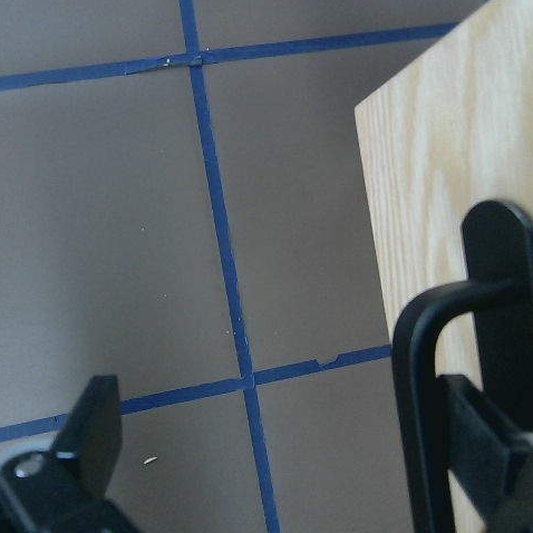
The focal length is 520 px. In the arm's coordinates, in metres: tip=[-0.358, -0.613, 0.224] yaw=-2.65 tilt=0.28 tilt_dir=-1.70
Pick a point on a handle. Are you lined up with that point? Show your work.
Handle: at (415, 422)
Going straight down, the gripper lands at: (211, 324)
Error right in the image ≈ 0.033 m
Error up in the image ≈ -0.005 m
Image right, in the arm's axes = (cos(yaw), sin(yaw)) = (cos(-2.65), sin(-2.65)) = (-0.882, -0.472)
Image up, in the arm's axes = (-sin(yaw), cos(yaw)) = (0.472, -0.882)
Move = error right · image right + error up · image up = 0.033 · (-0.882, -0.472) + (-0.005) · (0.472, -0.882) = (-0.031, -0.011) m
Target = tip + move = (-0.358, -0.613) + (-0.031, -0.011) = (-0.389, -0.624) m
Distance to move = √((-0.031)² + (-0.011)²) = 0.033 m
Lined up (within 0.02 m)? 0.033 ≥ 0.02, so no
